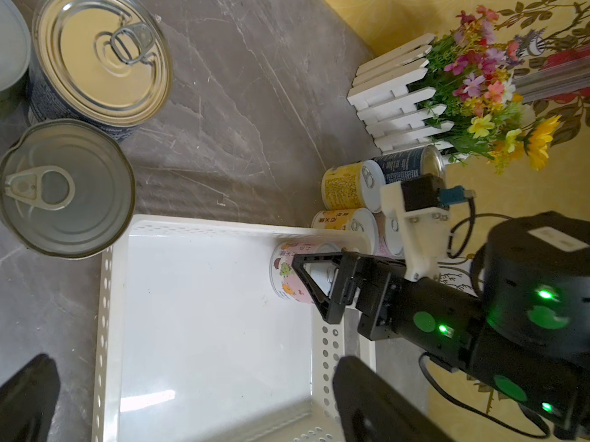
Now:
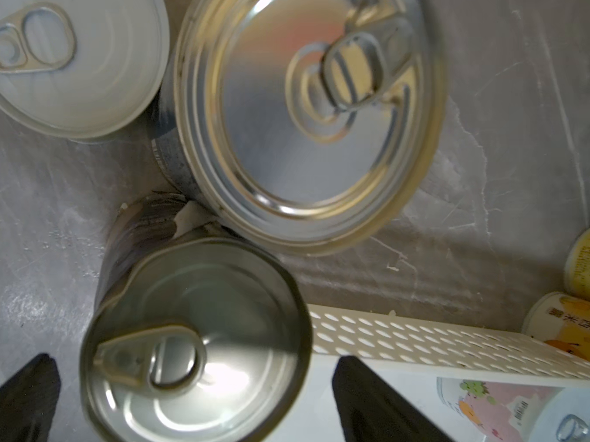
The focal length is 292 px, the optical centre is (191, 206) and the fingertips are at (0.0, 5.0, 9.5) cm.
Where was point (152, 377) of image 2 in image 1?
[43, 198]
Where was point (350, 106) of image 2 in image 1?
[129, 61]
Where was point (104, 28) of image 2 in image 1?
out of view
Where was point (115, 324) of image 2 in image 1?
[16, 165]
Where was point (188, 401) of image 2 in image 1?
[68, 212]
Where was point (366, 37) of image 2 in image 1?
[129, 30]
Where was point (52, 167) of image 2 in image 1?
out of view
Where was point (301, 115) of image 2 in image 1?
[106, 63]
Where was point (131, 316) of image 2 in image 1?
[25, 162]
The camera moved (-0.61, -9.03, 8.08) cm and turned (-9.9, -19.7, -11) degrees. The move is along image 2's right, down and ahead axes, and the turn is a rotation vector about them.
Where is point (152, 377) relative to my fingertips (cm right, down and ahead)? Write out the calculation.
Match in image 1: (43, 198)
Lens distortion: small
Corrected for the turn = (43, 198) rotated by (9.9, 19.7, 11) degrees = (160, 133)
Parallax in y = 133 - 377 = -244 px
Pixels from centre = 133 - 206 = -73 px
Depth = (focal length * move down - pixels from centre * move ahead) / parallax = (292 * (-9.03) - (-73) * 8.08) / (-244) = (-2636.76 - (-589.84)) / (-244) = -2046.92 / (-244) = 8.4 cm
Right of the camera ~ -1.1 cm
Down from the camera ~ 4.6 cm
From the fingertips = (right, down, depth) - fingertips = (-1.1, 4.6, 8.4) - (0.0, 5.0, 9.5) = (-1.1, -0.4, -1.1) cm
Would closing now pinch that exact spot? yes
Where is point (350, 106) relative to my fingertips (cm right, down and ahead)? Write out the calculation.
Match in image 1: (129, 61)
Lens distortion: small, but non-square pixels can throw off triangulation
Depth ~ 8.9 cm
Right of the camera = (x - centre x) * depth / focal length = (350 - 191) * 8.9 / 292 = 4.8 cm
Down from the camera = (y - centre y) * depth / focal length = (106 - 206) * 8.9 / 292 = -3.0 cm
From the fingertips = (right, down, depth) - fingertips = (4.8, -3.0, 8.9) - (0.0, 5.0, 9.5) = (4.8, -8.0, -0.6) cm
Would closing now pinch that exact spot? no
